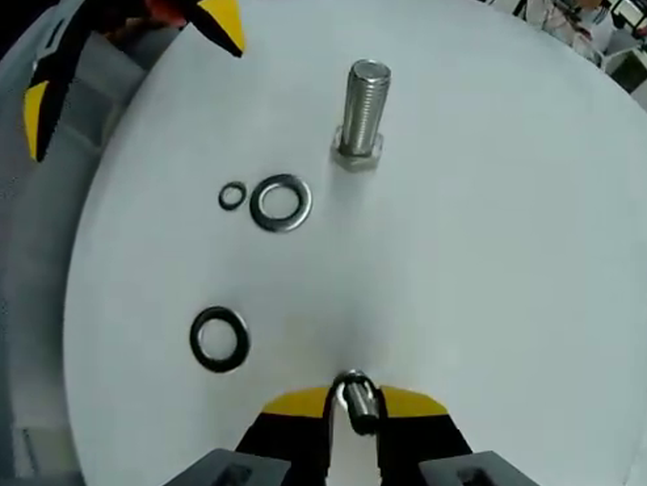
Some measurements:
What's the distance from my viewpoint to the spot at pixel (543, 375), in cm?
12.4 cm
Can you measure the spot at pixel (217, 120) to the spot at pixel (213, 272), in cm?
11.2 cm
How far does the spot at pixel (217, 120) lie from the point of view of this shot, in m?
0.179 m
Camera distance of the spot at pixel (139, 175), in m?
0.168 m
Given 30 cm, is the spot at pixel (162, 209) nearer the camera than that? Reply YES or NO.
YES
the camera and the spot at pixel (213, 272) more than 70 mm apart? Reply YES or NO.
YES
